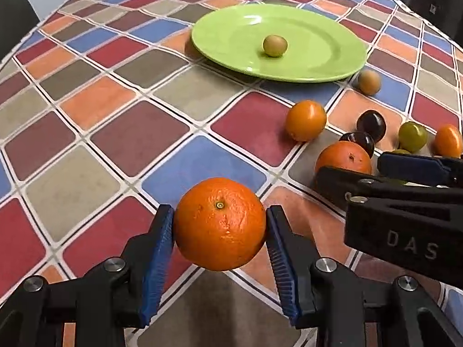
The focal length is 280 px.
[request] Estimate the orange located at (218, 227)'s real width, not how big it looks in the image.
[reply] 3.5 centimeters
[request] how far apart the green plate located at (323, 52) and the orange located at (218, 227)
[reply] 28.9 centimeters
